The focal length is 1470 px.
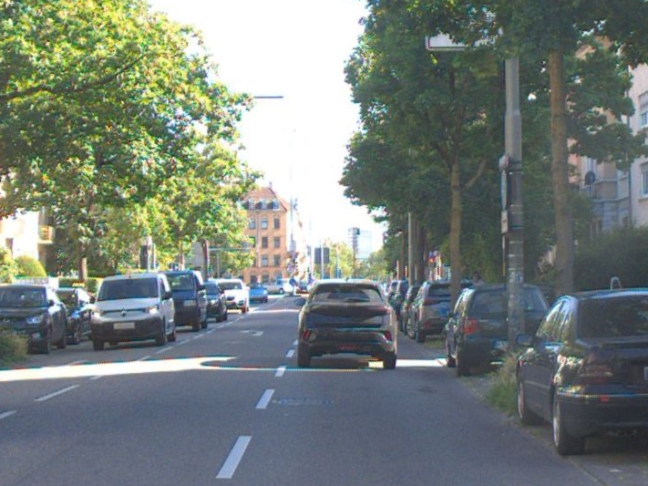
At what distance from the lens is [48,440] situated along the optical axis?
45.9 feet

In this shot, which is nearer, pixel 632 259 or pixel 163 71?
pixel 163 71

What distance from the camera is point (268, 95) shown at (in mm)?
53069

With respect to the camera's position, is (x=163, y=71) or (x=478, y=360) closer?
(x=478, y=360)

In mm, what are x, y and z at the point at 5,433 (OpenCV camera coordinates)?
(-3209, 1831, 14885)

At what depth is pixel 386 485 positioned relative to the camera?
433 inches

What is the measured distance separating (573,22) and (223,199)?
64224 millimetres

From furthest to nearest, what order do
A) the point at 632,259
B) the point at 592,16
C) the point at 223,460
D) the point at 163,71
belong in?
the point at 632,259, the point at 163,71, the point at 592,16, the point at 223,460

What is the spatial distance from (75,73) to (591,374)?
64.1ft

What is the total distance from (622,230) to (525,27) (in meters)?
42.3

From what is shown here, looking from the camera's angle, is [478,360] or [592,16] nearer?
[592,16]

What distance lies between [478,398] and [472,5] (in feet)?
21.8

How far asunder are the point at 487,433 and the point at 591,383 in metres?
2.49

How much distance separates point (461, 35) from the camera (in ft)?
63.0

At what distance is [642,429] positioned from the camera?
12.9 meters

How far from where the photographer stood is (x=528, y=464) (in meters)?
12.3

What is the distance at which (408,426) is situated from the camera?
15.3 metres

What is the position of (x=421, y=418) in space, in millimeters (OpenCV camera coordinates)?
(1081, 1856, 16302)

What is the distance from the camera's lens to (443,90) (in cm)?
3349

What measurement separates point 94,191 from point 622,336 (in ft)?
102

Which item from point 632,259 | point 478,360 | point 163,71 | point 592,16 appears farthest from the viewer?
point 632,259

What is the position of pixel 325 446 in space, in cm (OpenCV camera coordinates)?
(2, 179, 1358)

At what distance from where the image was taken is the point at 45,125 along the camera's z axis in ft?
104
